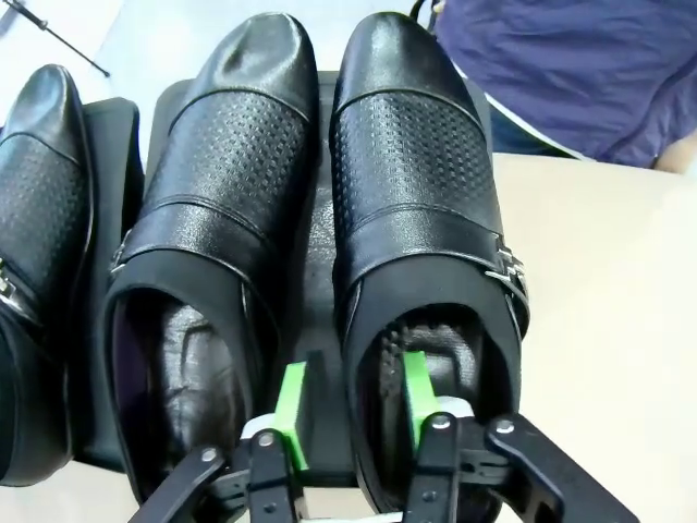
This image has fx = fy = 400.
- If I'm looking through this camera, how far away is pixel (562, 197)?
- Roughly 13.1 in from the viewpoint.
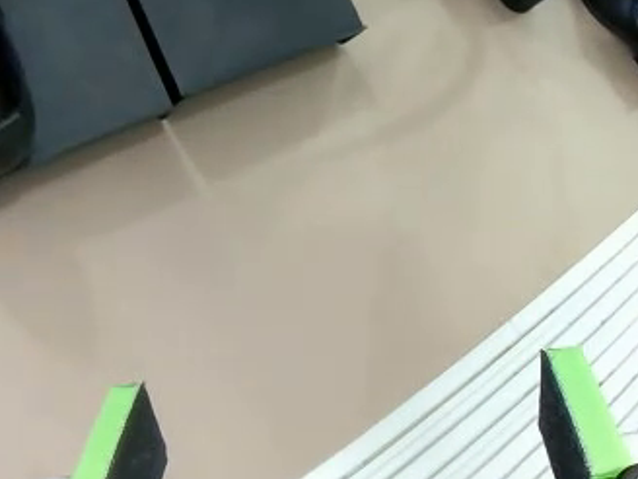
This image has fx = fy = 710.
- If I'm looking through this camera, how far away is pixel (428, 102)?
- Roughly 30.4 in from the viewpoint.
